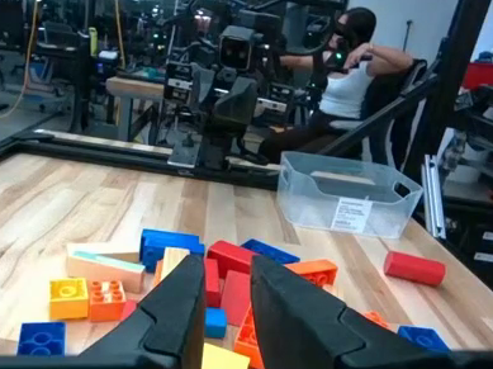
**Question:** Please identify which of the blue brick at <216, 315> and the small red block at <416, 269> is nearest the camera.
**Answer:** the blue brick

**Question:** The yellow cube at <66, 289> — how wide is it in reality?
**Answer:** approx. 1.1 in

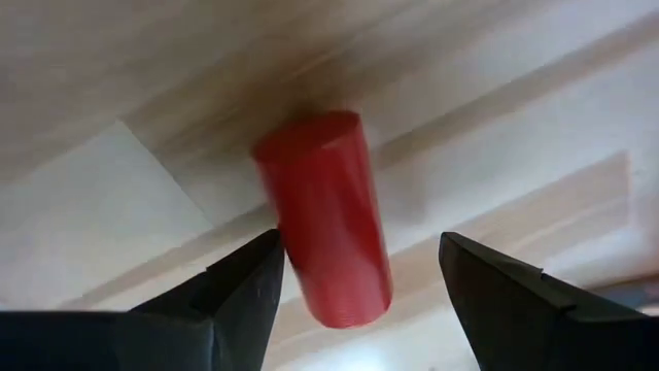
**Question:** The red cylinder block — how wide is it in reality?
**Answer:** approx. 1.1 in

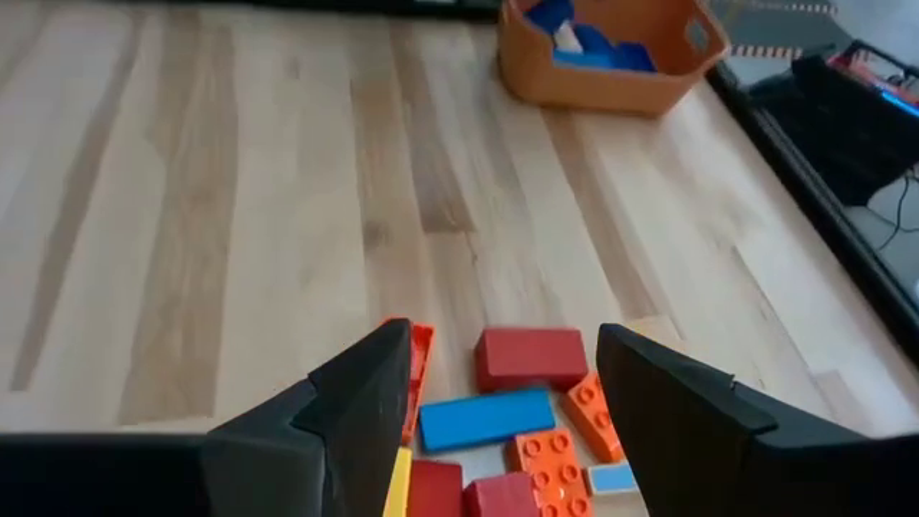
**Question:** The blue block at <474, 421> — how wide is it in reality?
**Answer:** approx. 1.0 in

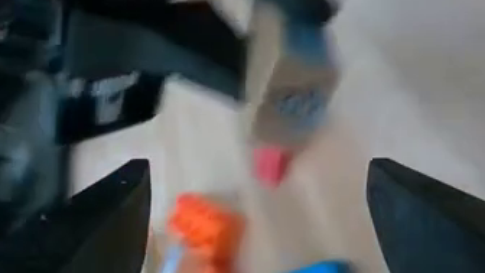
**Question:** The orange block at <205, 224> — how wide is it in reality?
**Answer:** approx. 1.4 in

